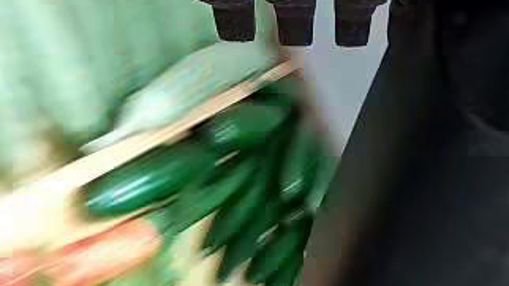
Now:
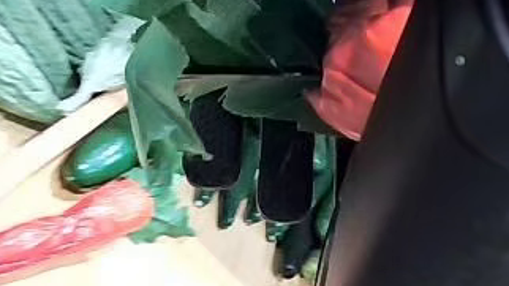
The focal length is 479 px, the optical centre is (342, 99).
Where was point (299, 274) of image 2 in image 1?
hidden
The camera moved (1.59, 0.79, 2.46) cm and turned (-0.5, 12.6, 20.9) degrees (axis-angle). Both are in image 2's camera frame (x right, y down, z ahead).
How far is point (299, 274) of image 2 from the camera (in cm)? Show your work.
Same point in image 1: hidden, so can't triangulate
Depth by eye: about 49.8 cm
